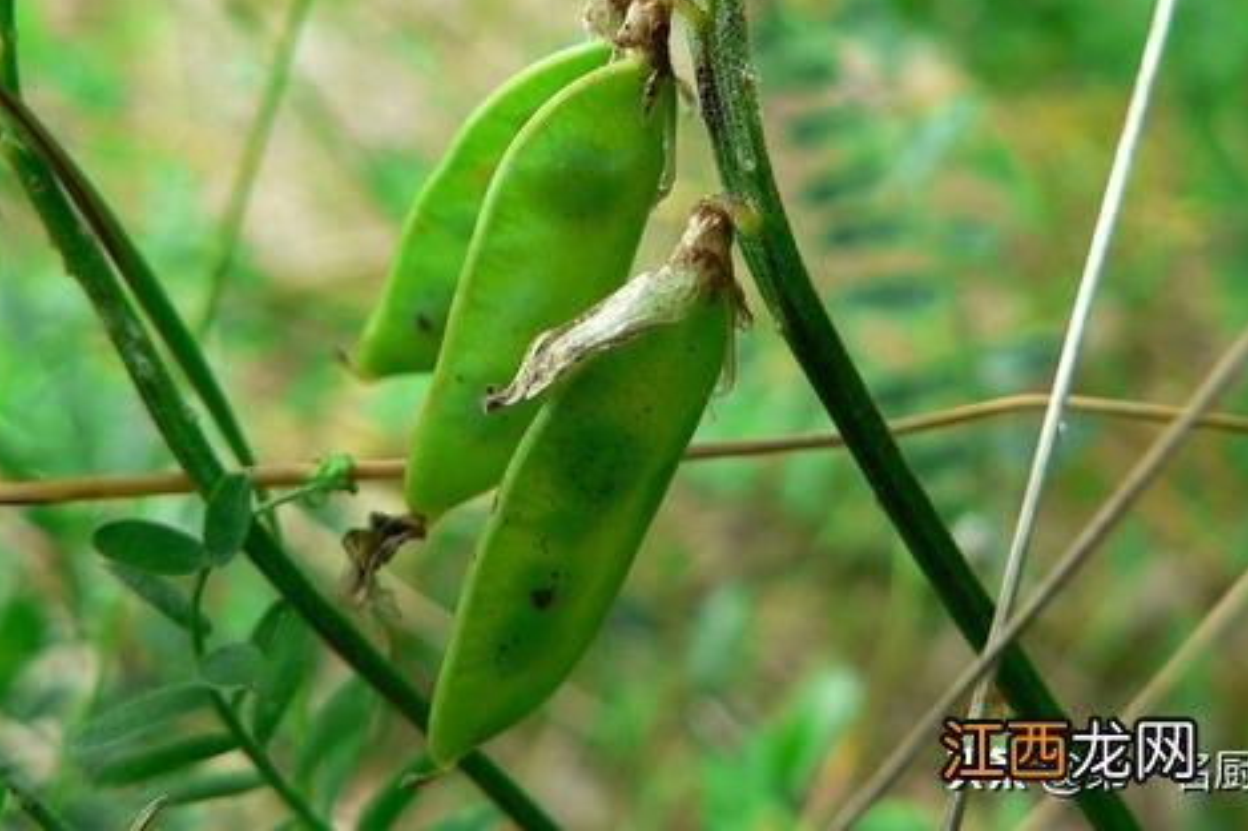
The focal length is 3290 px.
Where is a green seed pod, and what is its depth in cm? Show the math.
Location: (586, 488)
Edges: (448, 760), (725, 206)
Span in the image = √((725 - 448)² + (760 - 206)²) = 619 px
Physical span ≈ 2.8 cm
Distance = focal length · physical span / span in the image = 3290 · 2.8 / 619 = 14.9 cm
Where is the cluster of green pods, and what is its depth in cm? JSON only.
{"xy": [549, 355], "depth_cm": 14.4}
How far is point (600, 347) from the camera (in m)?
0.143
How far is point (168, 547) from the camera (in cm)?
15.8
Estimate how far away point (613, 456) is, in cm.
14.6
